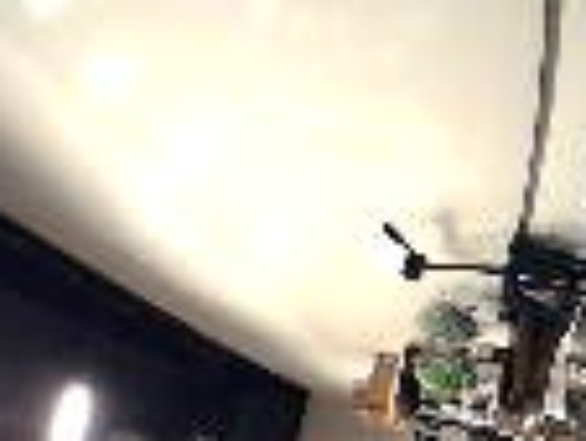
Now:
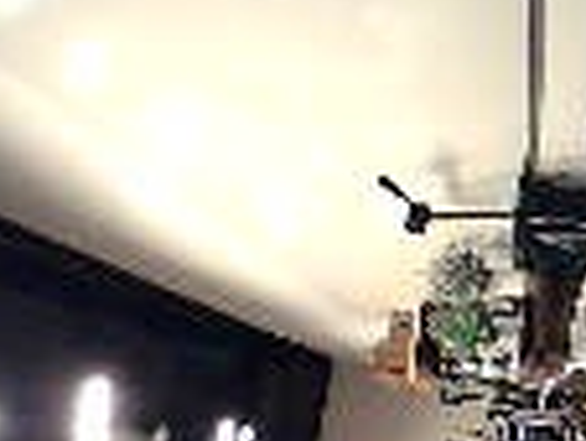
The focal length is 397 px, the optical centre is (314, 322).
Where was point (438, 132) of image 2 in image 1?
[440, 185]
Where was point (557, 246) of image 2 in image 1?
[542, 303]
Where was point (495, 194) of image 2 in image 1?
[488, 250]
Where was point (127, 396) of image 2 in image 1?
[104, 408]
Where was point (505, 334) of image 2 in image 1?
[485, 381]
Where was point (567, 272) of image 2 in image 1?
[548, 328]
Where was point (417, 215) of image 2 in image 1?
[413, 263]
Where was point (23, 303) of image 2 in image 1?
[12, 303]
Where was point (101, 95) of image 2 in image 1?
[128, 113]
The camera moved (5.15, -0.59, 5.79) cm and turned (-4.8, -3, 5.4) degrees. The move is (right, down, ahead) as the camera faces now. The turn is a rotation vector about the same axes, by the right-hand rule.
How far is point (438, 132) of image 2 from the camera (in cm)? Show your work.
Same point in image 1: (440, 185)
Lens distortion: too large to triangulate
Estimated depth ≈ 96.7 cm
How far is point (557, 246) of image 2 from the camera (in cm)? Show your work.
Same point in image 1: (542, 303)
Lens distortion: too large to triangulate
Estimated depth ≈ 132.6 cm
